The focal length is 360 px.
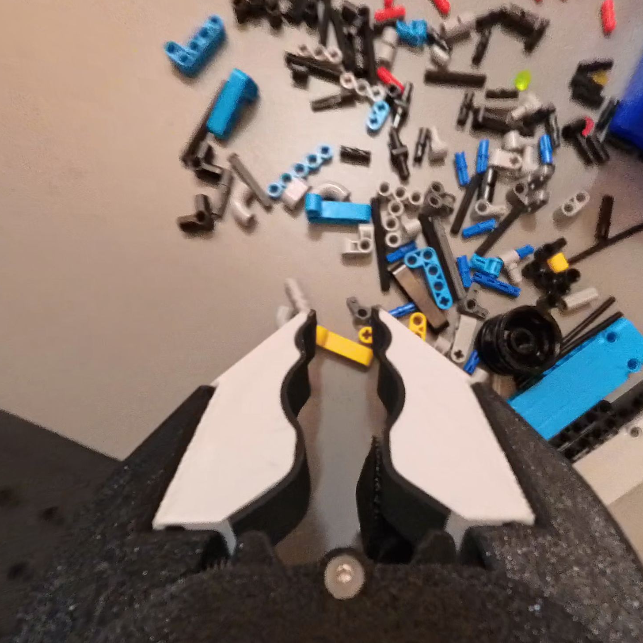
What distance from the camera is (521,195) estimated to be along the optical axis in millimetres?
172

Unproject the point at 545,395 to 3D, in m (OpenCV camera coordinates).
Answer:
(0.107, 0.036, 0.158)

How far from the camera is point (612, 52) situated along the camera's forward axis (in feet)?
0.611

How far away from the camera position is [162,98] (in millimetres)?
201

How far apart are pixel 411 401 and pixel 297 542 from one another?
12.3 centimetres

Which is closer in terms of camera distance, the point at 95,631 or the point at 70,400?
the point at 95,631

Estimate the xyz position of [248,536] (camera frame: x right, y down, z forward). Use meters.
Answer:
(-0.012, 0.036, 0.058)

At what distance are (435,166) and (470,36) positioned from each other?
0.238ft

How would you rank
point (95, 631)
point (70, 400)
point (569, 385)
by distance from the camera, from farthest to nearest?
point (70, 400)
point (569, 385)
point (95, 631)

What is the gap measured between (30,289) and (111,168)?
7.3 cm

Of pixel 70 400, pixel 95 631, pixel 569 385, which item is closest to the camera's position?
pixel 95 631

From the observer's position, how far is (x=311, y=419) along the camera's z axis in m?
0.173

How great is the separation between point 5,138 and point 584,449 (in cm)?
32.6

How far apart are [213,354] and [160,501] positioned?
0.390ft

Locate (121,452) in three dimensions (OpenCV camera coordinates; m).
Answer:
(-0.097, 0.066, 0.178)

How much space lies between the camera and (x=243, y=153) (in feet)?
0.638

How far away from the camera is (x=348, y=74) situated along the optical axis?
191 millimetres

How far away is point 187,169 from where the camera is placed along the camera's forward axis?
0.195 m

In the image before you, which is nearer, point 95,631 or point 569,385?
point 95,631

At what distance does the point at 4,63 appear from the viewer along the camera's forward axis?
0.209 meters

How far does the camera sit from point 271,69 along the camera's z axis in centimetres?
19.9
